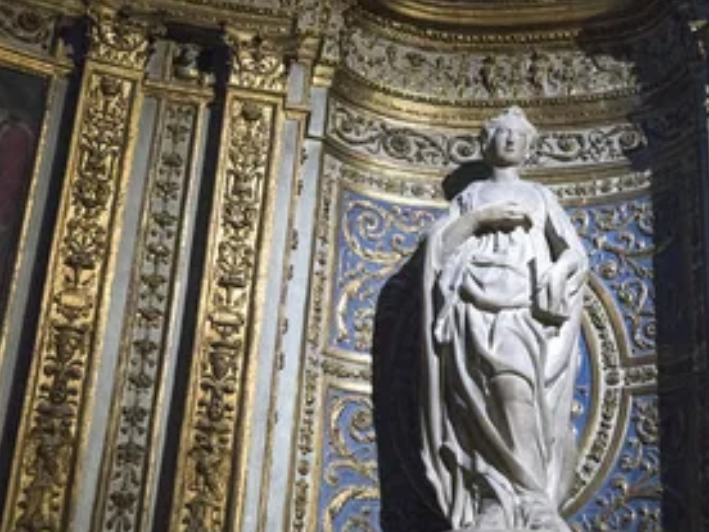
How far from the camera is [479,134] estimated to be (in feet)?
29.8

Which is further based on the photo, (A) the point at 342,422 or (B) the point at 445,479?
(A) the point at 342,422

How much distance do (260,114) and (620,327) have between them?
9.61 feet

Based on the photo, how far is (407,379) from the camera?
27.9ft

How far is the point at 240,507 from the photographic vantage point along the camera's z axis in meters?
7.49

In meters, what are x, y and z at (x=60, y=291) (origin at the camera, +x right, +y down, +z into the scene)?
(-1.80, 0.16, 7.79)

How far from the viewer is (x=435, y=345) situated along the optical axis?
7.30 m

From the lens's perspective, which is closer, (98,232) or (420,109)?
(98,232)

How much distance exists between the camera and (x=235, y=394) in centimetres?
774

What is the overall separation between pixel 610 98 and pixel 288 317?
9.96 ft

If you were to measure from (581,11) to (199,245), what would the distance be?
3.55 m

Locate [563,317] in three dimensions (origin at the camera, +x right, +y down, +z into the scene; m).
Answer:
(1.27, 0.31, 7.26)

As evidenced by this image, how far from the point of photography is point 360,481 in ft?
27.2

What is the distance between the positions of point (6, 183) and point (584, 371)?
160 inches

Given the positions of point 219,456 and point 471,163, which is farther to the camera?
point 471,163

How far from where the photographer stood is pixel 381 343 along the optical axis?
8675 millimetres

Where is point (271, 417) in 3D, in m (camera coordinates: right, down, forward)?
(-0.52, 0.97, 7.90)

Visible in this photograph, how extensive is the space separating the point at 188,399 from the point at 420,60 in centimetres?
354

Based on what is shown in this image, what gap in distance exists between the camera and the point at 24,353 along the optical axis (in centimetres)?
768

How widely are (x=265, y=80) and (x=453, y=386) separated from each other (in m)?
2.72

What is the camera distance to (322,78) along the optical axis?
896 centimetres
